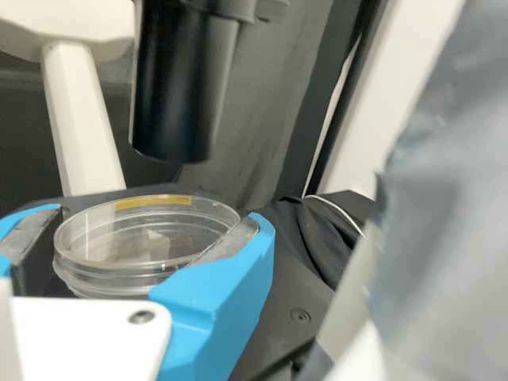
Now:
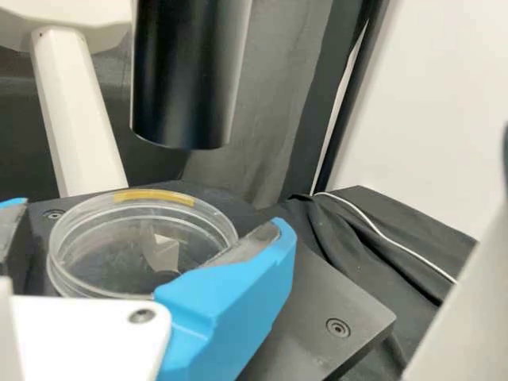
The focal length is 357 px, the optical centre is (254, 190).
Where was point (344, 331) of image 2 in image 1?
[305, 318]
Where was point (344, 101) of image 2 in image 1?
[338, 109]
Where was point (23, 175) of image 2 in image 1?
[26, 170]
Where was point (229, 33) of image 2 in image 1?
[212, 70]
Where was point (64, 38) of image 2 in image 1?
[72, 51]
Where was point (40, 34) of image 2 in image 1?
[50, 47]
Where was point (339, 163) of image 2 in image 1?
[331, 167]
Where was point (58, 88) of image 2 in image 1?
[66, 97]
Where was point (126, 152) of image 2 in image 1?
[125, 151]
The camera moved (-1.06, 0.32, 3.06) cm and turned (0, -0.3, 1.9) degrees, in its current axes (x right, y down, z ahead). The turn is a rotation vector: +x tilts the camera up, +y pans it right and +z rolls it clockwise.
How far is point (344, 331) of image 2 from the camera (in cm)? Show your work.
Match in image 1: (305, 318)
Lens distortion: small
With the camera's turn undone = (305, 318) rotated by (0, 0.3, -1.9) degrees = (311, 316)
Parallax in x = 311 - 344 = -33 px
Pixels from centre = 311 - 254 = 57 px
Depth = (focal length * move right - pixels from centre * move ahead) / parallax = (357 * (-1.06) - 57 * 3.06) / (-33) = (-378.42 - 174.42) / (-33) = -552.84 / (-33) = 16.8 cm
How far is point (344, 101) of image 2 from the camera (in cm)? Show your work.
Match in image 1: (338, 109)
Lens distortion: small
With the camera's turn undone = (338, 109) rotated by (0, 0.3, -1.9) degrees = (337, 106)
Parallax in x = 337 - 344 = -7 px, too small to triangulate
Estimated depth: about 88.9 cm
